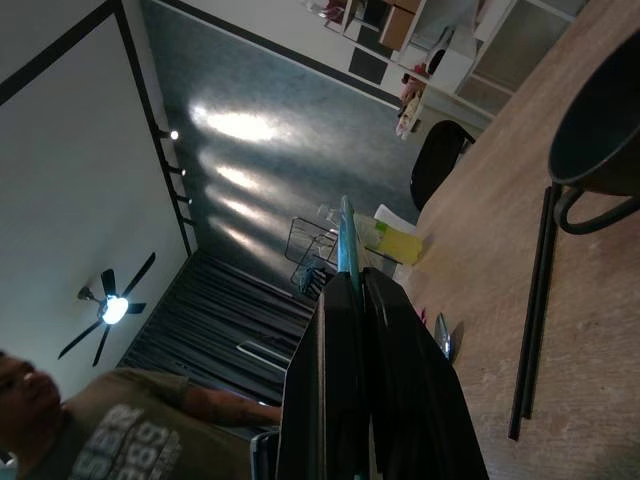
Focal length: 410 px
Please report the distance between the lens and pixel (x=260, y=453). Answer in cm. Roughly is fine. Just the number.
29
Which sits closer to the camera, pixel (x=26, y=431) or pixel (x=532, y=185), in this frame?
pixel (x=532, y=185)
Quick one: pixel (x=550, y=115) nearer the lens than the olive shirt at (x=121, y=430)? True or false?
True.
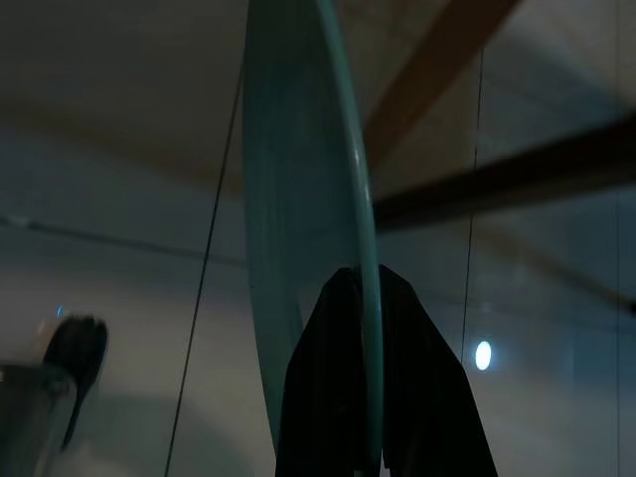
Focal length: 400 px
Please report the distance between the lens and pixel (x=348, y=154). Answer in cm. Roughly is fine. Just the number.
7
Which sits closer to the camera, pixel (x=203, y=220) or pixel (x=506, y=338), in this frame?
pixel (x=203, y=220)
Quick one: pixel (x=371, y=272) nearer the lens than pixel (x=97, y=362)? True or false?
True.
